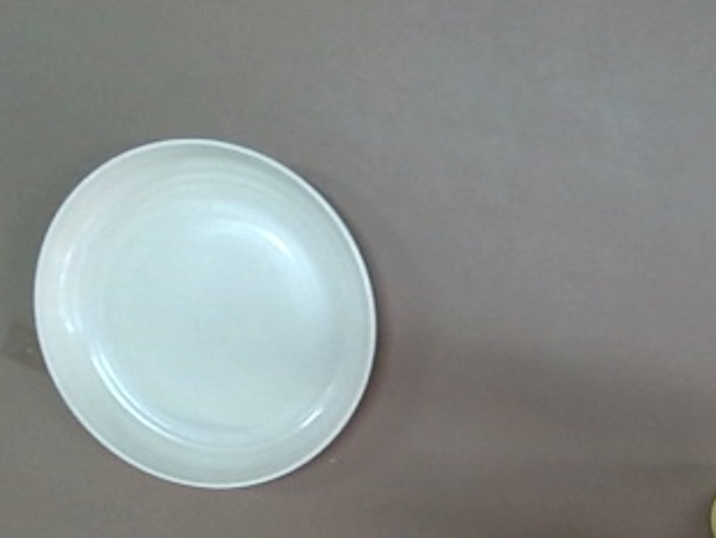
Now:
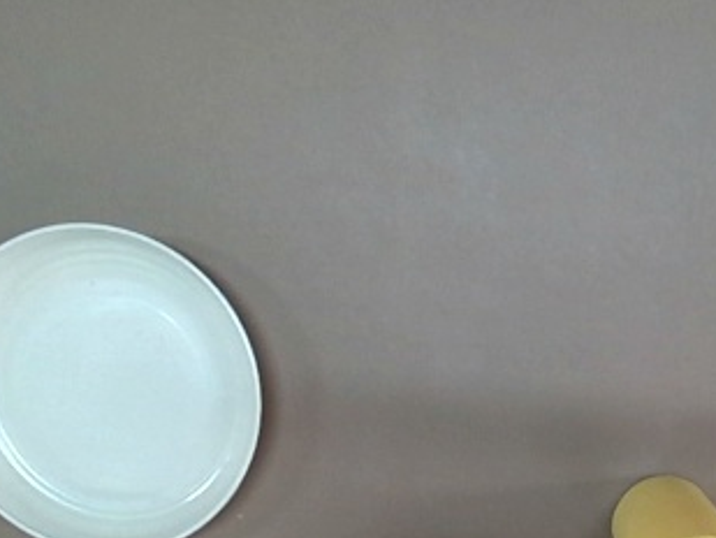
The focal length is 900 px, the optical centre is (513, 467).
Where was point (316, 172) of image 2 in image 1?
[457, 113]
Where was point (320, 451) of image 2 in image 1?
[425, 403]
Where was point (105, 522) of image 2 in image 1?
[196, 452]
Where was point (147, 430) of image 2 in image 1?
[249, 362]
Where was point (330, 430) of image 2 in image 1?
[437, 382]
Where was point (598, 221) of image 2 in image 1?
out of view
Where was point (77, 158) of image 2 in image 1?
[208, 70]
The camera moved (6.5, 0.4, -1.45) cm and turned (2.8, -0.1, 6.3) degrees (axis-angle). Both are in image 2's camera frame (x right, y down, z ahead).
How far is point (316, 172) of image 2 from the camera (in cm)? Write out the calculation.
In image 1: (457, 113)
Lens distortion: small
Without the rotation = (457, 113) rotated by (-2.8, 0.1, -6.3) degrees = (424, 171)
Shift in x = 424 - 316 = 108 px
Pixels from centre = 424 - 513 = -89 px
Depth = (focal length * move right - pixels from centre * move ahead) / shift = (900 * 6.5 - (-89) * (-1.45)) / 108 = (5850 - 129.05) / 108 = 5720.95 / 108 = 53.0 cm
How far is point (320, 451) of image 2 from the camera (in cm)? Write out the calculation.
In image 1: (425, 403)
Lens distortion: small
Without the rotation = (425, 403) rotated by (-2.8, 0.1, -6.3) degrees = (423, 457)
Shift in x = 423 - 320 = 103 px
Pixels from centre = 423 - 513 = -90 px
Depth = (focal length * move right - pixels from centre * move ahead) / shift = (900 * 6.5 - (-90) * (-1.45)) / 103 = (5850 - 130.5) / 103 = 5719.5 / 103 = 55.5 cm
